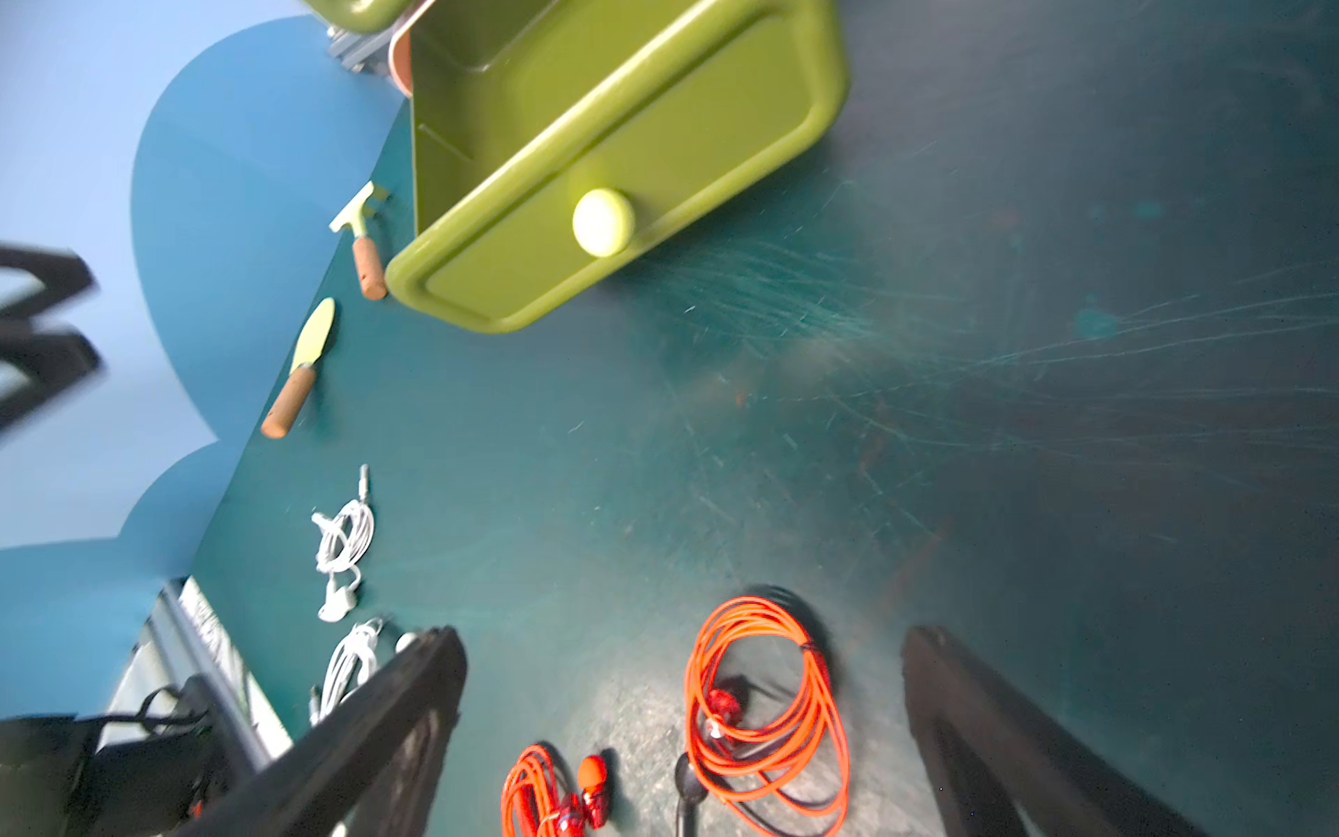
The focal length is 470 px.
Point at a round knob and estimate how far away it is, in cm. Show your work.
Position in the image: (602, 219)
Endpoints: (572, 222), (634, 222)
Span in pixels = 634 - 572 = 62 px
Physical span ≈ 2.4 cm
Depth = focal length * physical span / span in pixels = 470 * 2.4 / 62 = 18.2 cm
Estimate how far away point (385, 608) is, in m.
0.341
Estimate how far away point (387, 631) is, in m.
0.331
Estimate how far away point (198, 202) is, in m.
0.575
